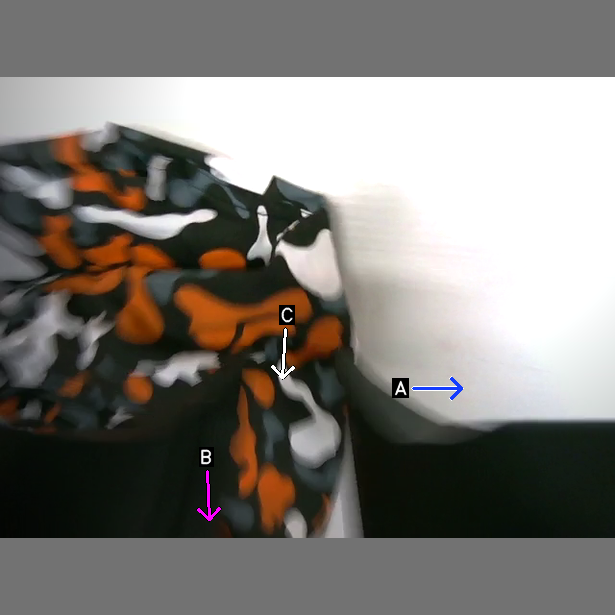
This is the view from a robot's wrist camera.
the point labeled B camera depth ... 8.4 cm
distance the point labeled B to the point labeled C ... 12.6 cm
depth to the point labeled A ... 23.4 cm
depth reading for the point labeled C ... 20.9 cm
